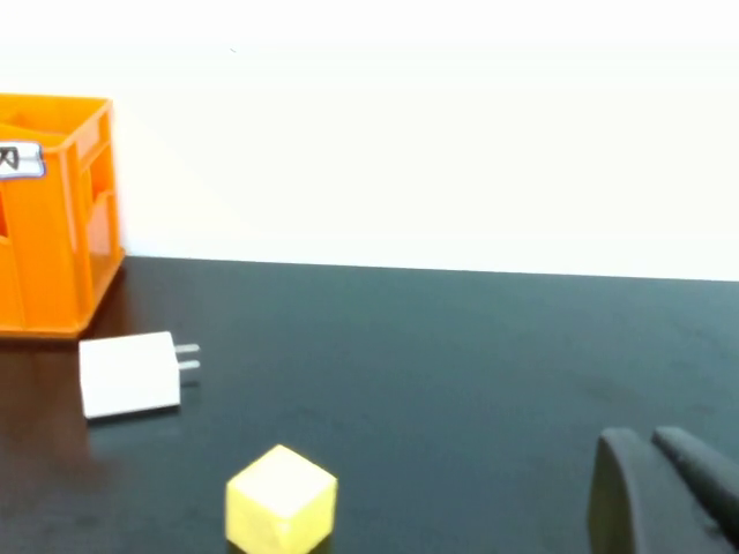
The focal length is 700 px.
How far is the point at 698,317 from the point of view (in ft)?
1.957

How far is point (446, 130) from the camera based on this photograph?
595mm

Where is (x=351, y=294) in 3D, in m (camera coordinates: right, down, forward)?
(-0.013, 0.002, 0.574)

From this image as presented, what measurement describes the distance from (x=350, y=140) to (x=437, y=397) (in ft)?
0.806

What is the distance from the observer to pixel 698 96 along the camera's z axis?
60.0 cm

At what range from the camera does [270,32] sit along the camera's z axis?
1.804 feet

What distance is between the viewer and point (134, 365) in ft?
1.359

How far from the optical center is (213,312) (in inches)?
20.85

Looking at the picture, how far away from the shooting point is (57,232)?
0.447 metres

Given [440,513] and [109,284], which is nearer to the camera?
[440,513]

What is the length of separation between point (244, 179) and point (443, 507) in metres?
0.340

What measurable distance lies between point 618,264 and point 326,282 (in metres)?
0.282

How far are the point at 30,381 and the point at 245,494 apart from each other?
19.5 centimetres

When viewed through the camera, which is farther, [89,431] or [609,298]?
[609,298]

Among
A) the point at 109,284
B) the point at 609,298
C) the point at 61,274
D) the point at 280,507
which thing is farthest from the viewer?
the point at 609,298

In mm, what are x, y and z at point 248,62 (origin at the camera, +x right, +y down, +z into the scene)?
(-94, -182, 558)

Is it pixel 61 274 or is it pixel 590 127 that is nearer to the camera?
pixel 61 274

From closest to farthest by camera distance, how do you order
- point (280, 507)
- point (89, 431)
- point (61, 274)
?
point (280, 507) → point (89, 431) → point (61, 274)

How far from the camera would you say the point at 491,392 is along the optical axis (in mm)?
471

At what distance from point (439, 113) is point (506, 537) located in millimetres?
358

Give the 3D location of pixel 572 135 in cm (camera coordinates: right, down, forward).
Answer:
(17.6, -13.5, 60.6)

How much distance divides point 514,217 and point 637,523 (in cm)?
56.5

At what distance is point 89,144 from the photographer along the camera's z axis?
0.487 metres
